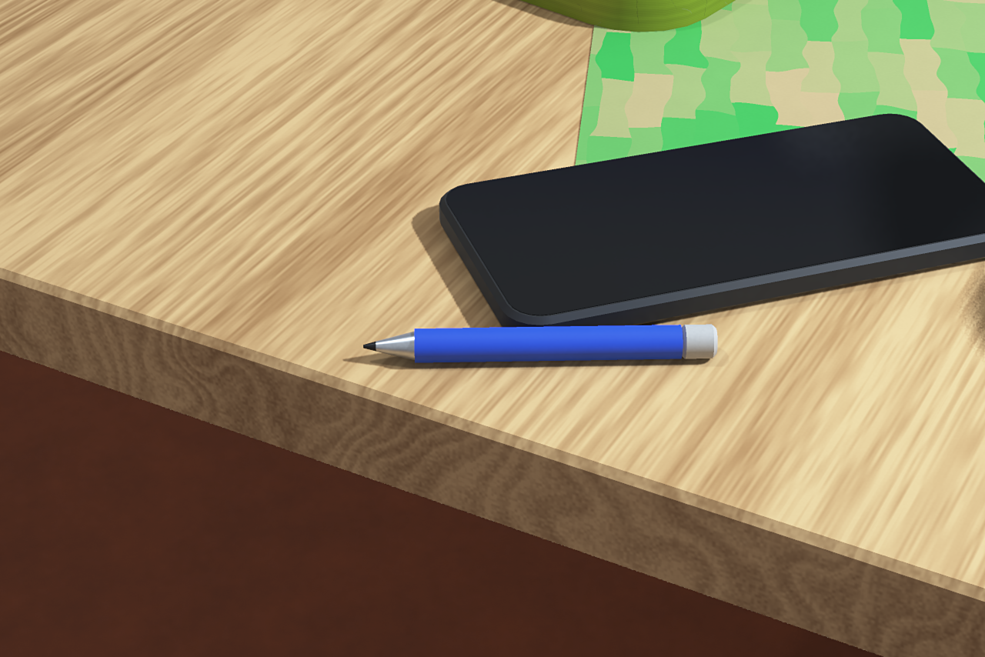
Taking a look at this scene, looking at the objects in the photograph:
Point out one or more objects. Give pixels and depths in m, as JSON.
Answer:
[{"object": "pen", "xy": [552, 343], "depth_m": 0.494}]

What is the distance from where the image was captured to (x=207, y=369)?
20.18 inches

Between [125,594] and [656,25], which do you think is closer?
[656,25]

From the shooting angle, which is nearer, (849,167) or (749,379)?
(749,379)

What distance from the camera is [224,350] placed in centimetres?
50.6

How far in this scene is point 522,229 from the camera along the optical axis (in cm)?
53.5

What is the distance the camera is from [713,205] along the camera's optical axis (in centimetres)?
54.6

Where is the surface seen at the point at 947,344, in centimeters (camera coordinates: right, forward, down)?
(11.7, 50.6, 0.4)

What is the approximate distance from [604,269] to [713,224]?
3.9 centimetres

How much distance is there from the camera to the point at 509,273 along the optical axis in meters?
0.517

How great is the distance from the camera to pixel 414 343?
49.3 centimetres

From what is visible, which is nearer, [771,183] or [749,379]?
[749,379]

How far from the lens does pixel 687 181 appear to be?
0.557 m

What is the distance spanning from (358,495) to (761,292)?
116.3 centimetres

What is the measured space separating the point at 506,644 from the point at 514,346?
1042 mm

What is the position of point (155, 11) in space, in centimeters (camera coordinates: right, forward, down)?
(-11.5, 66.8, -10.8)

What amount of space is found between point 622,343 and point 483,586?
1088 mm

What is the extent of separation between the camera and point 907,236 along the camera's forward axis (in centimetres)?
53.3
